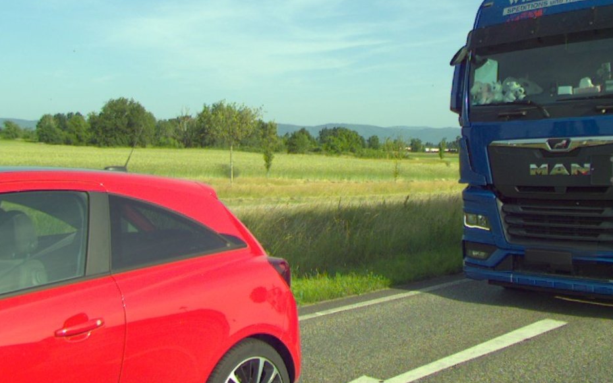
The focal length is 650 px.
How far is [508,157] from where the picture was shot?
7.72 m

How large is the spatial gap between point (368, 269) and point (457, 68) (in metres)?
3.06

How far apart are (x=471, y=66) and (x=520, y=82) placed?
854 millimetres

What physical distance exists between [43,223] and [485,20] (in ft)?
21.8

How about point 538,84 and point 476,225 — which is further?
point 538,84

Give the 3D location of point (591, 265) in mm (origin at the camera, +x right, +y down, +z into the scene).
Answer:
(2950, 738, 7352)

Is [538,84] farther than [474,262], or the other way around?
[538,84]

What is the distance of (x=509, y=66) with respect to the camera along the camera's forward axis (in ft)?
29.5

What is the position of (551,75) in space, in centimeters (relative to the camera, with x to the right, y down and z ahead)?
(310, -144, 882)

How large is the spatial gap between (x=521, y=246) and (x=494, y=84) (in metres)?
1.84

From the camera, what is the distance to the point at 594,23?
7.22 meters

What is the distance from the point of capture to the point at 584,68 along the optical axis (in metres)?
8.63

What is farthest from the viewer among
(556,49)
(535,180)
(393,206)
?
(393,206)

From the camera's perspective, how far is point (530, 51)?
9.22 meters

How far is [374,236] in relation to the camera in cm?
1375

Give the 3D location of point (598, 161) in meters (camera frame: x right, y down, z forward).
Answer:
(2.95, -0.31, 7.12)

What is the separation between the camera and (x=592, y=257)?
732cm

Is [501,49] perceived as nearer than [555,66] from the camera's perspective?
Yes

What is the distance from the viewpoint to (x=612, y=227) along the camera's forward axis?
702 centimetres

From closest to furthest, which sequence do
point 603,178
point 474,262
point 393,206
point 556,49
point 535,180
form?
point 603,178
point 535,180
point 474,262
point 556,49
point 393,206

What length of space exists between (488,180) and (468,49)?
4.98 feet

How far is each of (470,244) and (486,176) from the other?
856 mm

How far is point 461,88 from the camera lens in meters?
8.46
